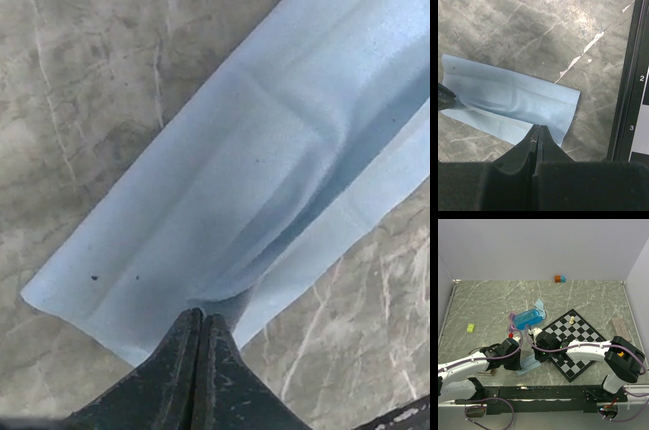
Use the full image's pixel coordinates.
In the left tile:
Give the depth of the light-blue cloth at (x=291, y=159) relative to the camera. 14.9 cm
Say the depth of the spot at pixel (x=362, y=15). 14.0 cm
Camera distance of the spot at pixel (x=202, y=226)? 15.0 cm
Identify the one closer to the camera: the spot at pixel (x=423, y=336) or the spot at pixel (x=185, y=115). The spot at pixel (x=185, y=115)
So how far away from us is the spot at pixel (x=168, y=273) in this picture? 15.2 cm
What is the Euclidean distance between the spot at pixel (x=362, y=15) and the light-blue cloth at (x=291, y=159)? 3.8 cm
Between the spot at pixel (x=423, y=336) and the spot at pixel (x=168, y=273), what's the distance? 9.9 cm
Tell me the distance between the camera and the spot at pixel (x=59, y=254). 14.1 cm
